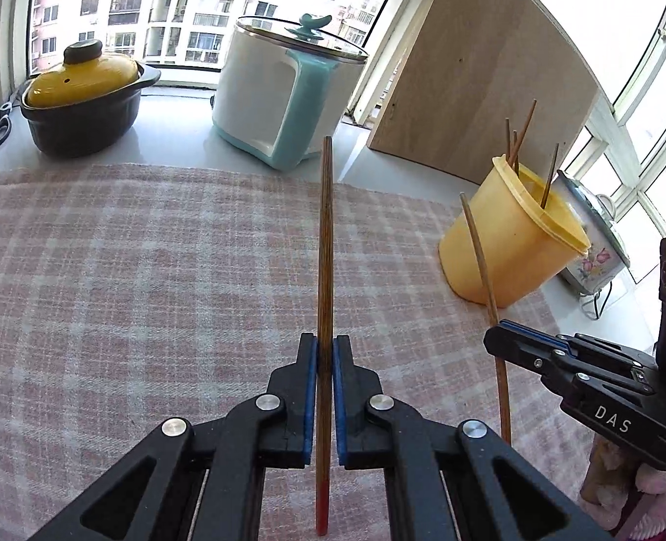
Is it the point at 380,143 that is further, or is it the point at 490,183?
the point at 380,143

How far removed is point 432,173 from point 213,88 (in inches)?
16.08

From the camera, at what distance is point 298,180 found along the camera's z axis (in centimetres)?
33.4

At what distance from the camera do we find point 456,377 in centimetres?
25.4

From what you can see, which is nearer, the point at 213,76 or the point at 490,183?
the point at 490,183

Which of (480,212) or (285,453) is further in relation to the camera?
(480,212)

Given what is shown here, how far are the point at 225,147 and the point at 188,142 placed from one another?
0.047 m

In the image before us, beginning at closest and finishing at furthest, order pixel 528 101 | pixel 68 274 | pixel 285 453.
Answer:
pixel 285 453, pixel 68 274, pixel 528 101

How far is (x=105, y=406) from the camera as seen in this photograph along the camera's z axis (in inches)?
5.30

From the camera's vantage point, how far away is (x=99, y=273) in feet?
0.590

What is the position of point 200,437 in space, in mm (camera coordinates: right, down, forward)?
(-35, 45, 66)

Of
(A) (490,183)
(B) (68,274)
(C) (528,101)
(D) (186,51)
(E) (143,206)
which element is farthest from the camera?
(C) (528,101)

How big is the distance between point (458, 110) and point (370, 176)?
223 mm

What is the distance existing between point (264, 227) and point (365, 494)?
0.239 metres

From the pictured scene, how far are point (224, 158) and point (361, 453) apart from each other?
0.331m

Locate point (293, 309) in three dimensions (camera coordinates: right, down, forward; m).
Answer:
(-0.031, 0.031, 0.234)

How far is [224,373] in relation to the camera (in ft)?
0.604

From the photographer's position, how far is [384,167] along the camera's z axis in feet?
1.443

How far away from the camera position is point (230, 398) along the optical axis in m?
0.175

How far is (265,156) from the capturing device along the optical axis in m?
0.308

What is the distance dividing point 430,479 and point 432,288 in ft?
0.908

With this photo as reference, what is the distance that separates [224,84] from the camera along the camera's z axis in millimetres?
283

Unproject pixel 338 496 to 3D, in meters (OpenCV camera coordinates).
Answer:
(0.005, 0.150, 0.159)
